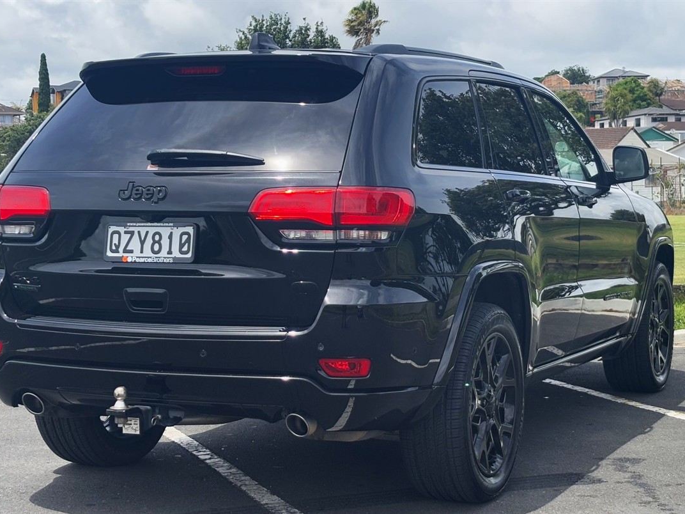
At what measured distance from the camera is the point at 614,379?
715 cm

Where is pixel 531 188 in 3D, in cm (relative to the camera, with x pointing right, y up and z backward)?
(90, 33, -513)

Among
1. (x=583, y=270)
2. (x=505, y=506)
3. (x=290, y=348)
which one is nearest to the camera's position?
(x=290, y=348)

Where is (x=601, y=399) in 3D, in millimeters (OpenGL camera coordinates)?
(1681, -922, -7006)

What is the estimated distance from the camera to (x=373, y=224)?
385cm

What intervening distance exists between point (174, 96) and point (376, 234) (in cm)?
108

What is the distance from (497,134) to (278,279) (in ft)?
5.48

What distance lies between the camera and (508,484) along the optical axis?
490 cm

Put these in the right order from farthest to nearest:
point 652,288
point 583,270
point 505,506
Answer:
1. point 652,288
2. point 583,270
3. point 505,506

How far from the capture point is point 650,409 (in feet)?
21.9

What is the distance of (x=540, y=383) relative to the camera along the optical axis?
755 cm

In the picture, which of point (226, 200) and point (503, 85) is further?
point (503, 85)

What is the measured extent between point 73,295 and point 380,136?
4.38 ft

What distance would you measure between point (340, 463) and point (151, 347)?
161 cm

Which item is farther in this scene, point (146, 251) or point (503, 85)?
point (503, 85)

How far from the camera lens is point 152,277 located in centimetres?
400

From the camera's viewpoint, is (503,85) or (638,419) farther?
(638,419)

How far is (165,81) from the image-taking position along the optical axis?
437 centimetres

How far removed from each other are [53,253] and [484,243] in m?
1.74

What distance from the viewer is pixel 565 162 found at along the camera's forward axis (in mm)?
5863

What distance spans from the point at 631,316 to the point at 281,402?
3291mm

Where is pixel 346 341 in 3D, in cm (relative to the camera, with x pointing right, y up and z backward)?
(1, -30, -381)

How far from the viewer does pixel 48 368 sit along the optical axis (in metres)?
4.18
